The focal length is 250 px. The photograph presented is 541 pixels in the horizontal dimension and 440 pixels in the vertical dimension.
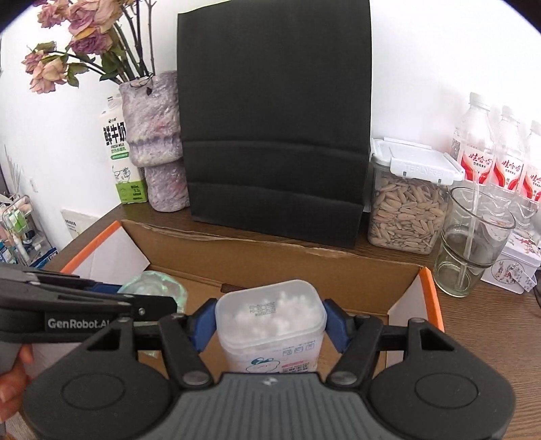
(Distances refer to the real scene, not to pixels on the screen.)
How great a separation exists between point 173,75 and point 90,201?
2.162 ft

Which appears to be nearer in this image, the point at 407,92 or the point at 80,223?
the point at 407,92

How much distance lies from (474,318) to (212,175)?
0.38 meters

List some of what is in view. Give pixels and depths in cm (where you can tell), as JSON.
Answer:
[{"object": "small tin", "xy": [514, 267]}, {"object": "black paper bag", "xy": [274, 135], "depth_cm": 27.1}, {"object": "glass", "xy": [473, 244]}]

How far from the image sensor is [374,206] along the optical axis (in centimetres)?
28.5

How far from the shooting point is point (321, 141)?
25.4cm

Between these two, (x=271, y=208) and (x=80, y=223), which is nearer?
(x=271, y=208)

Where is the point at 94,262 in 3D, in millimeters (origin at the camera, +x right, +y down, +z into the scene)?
(-188, 19, 220)

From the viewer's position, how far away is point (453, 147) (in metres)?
0.26

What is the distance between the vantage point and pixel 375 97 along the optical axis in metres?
0.29

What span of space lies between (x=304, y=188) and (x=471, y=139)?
24.1 centimetres

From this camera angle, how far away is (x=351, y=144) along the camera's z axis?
242 millimetres

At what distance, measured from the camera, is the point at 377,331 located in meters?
0.08

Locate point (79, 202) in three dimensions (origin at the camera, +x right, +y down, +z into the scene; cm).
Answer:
(-73.2, -16.2, 74.9)

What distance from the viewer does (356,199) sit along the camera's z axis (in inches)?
10.85

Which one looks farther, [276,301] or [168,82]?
[168,82]

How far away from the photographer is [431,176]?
22.6 centimetres

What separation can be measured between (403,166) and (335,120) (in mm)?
86
